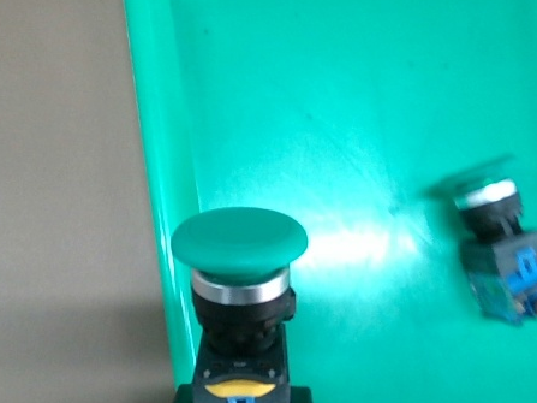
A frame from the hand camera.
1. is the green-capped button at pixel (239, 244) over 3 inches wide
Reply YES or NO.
NO.
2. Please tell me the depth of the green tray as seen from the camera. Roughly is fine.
10 inches.
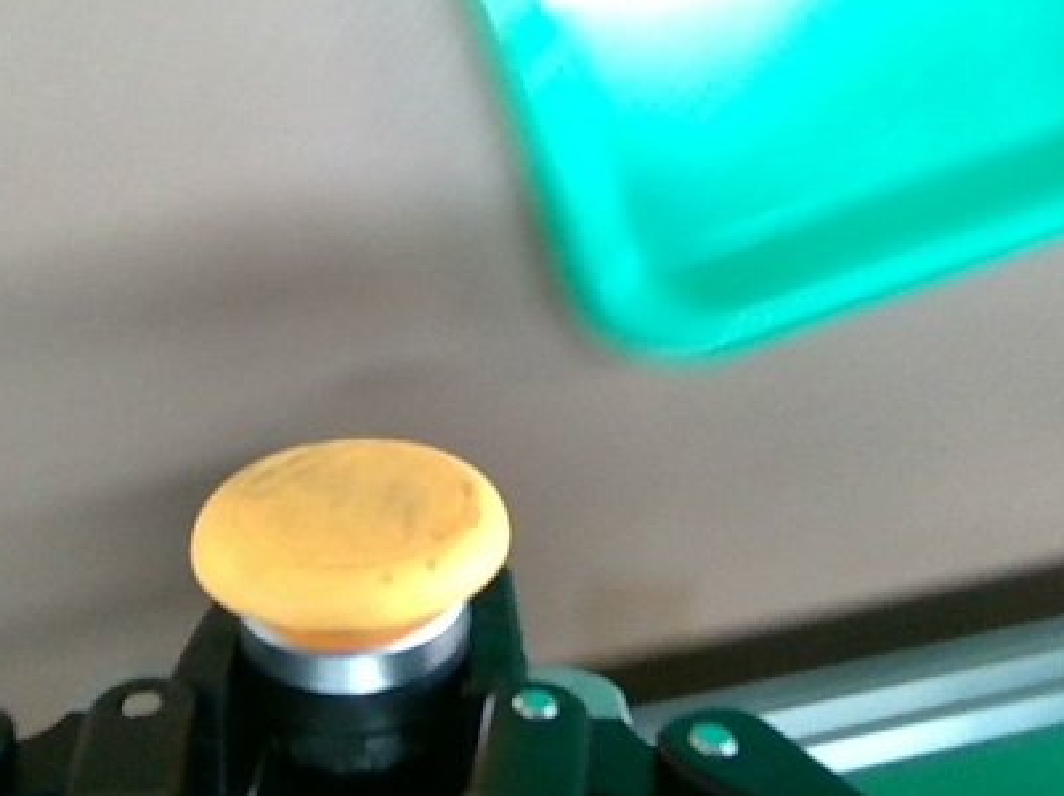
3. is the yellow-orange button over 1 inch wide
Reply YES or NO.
YES.
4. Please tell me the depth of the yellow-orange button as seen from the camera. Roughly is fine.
5 inches.
